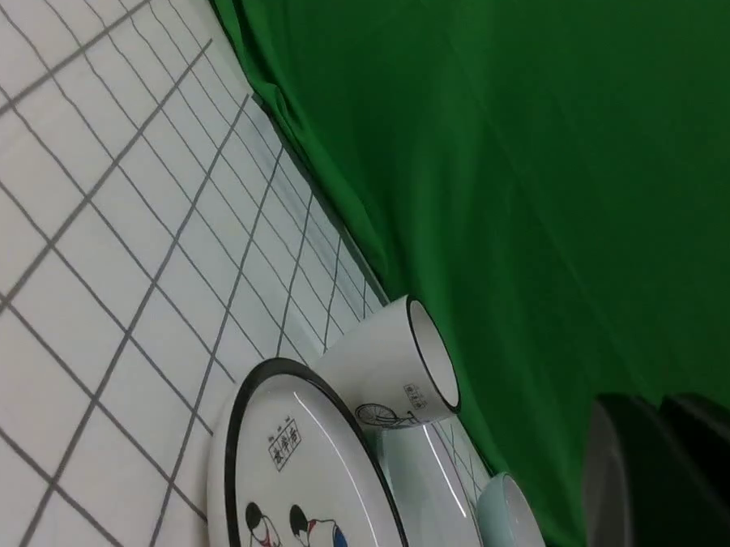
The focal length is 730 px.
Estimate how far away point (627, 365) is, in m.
0.754
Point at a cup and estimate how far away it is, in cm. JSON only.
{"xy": [386, 367], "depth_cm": 41.7}
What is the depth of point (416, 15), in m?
0.593
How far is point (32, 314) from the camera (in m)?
0.254
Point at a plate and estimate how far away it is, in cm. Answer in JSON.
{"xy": [300, 493], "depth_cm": 36.9}
